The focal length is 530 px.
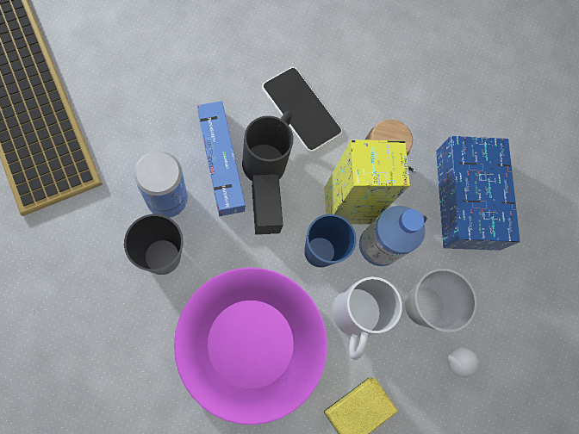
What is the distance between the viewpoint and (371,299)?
824 millimetres

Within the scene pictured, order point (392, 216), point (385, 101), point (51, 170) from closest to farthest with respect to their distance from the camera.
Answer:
1. point (392, 216)
2. point (51, 170)
3. point (385, 101)

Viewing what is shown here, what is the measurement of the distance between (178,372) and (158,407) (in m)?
0.06

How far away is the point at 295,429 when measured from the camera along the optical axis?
76.3 centimetres

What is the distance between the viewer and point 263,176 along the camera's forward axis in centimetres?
80.7

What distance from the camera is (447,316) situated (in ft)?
2.66

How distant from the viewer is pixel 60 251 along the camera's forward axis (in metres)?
0.79

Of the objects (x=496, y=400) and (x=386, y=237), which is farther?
(x=496, y=400)

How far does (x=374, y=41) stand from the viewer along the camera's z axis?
37.64 inches

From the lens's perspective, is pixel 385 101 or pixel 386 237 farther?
pixel 385 101

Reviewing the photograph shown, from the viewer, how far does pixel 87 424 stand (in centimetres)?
73.1

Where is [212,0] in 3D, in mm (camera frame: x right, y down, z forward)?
(-139, -391, 942)

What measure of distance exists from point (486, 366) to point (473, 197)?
259mm

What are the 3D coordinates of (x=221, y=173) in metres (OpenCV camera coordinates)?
(-0.107, -0.068, 0.817)

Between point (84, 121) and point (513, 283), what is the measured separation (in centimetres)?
74.5

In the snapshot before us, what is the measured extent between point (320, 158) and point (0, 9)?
1.977ft

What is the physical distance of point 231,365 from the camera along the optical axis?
77.2 centimetres

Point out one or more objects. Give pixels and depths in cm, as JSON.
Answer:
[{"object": "mug", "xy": [368, 311], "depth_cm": 81.8}, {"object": "can", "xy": [161, 183], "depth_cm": 71.2}, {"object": "plate", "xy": [250, 345], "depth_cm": 78.3}]
